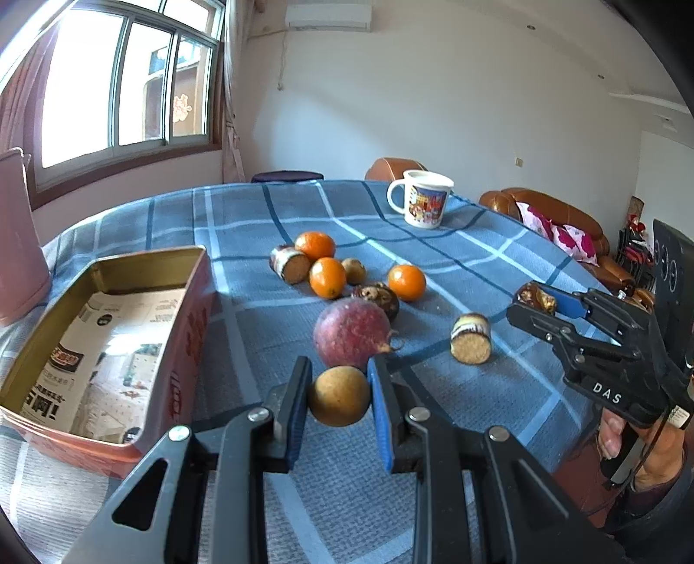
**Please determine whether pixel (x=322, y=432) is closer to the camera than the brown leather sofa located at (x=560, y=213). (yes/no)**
Yes.

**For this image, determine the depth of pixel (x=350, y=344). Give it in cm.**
Approximately 15.1 cm.

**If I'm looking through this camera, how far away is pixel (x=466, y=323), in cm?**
Close to 18.6 cm.

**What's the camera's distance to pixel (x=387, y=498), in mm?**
Pixel (x=387, y=498) sits about 103 mm away.

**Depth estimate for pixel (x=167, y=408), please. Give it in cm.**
That's 10.0 cm.

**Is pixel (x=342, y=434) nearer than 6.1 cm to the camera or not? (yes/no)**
No.

